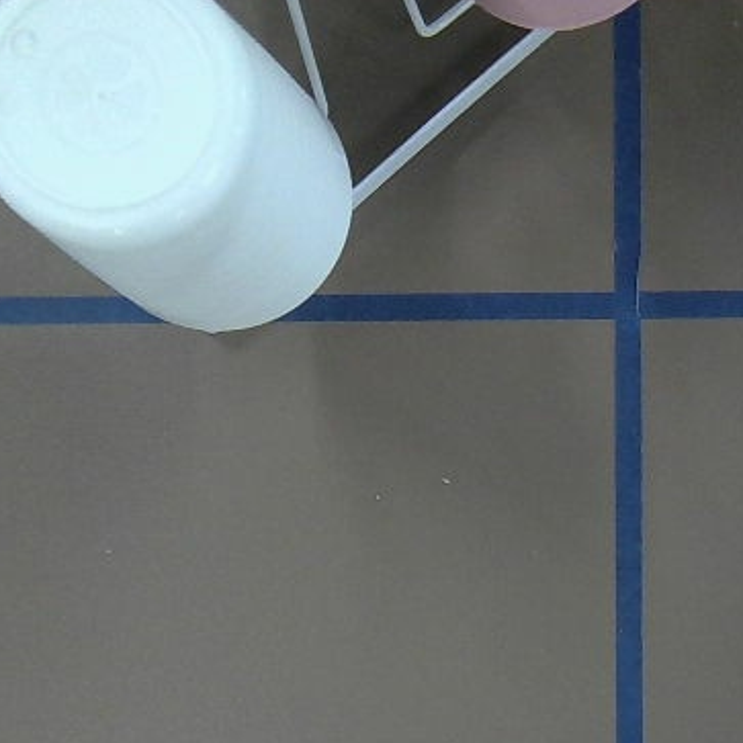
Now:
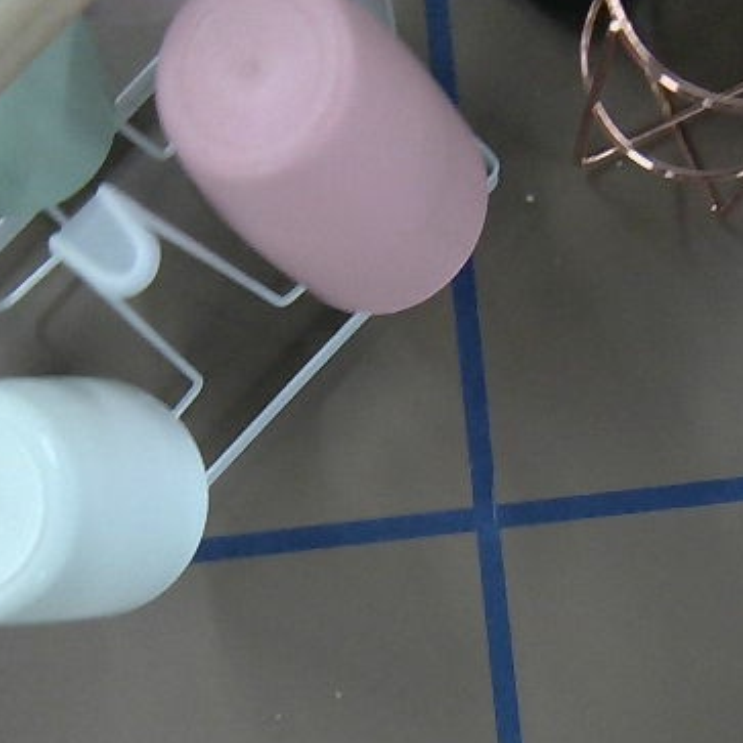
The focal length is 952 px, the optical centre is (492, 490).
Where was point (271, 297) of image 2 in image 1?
[418, 23]
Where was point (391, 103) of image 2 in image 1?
out of view
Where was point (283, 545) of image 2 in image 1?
[399, 313]
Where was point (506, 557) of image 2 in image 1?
[645, 351]
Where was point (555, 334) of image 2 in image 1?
[726, 105]
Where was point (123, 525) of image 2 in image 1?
[283, 175]
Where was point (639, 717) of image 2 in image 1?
out of view
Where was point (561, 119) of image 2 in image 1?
out of view
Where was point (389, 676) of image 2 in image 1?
[503, 469]
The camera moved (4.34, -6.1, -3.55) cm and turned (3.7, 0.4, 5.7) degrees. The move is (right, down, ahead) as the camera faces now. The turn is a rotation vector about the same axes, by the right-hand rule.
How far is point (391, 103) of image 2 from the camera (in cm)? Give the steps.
Match in image 1: out of view, so can't triangulate
Depth by eye ≈ 24.7 cm
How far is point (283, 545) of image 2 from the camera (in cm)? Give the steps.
Match in image 1: (399, 313)
Lens distortion: small
Without the rotation = (399, 313) rotated by (-3.7, -0.4, -5.7) degrees = (379, 386)
Disparity in y = 386 - 545 = -159 px
Pixels from centre = 386 - 490 = -104 px
Depth = (focal length · move down - pixels from centre · move ahead) / disparity = (952 · (-6.1) - (-104) · (-3.55)) / (-159) = (-5807.2 - 369.2) / (-159) = -6176.4 / (-159) = 38.8 cm
